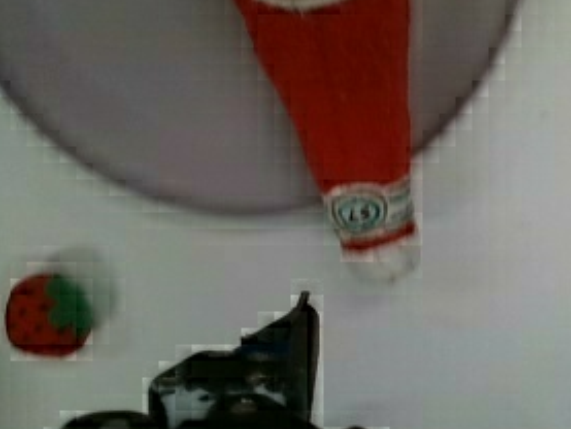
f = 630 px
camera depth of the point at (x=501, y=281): 0.274 m
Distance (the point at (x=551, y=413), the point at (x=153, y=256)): 0.185 m
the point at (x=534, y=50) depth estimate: 0.287 m
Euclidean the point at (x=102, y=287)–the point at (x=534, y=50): 0.225 m
